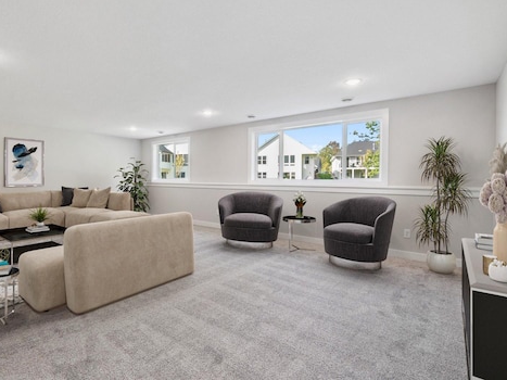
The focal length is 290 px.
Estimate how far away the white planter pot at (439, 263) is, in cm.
335.2
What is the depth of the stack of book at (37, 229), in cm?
405.1
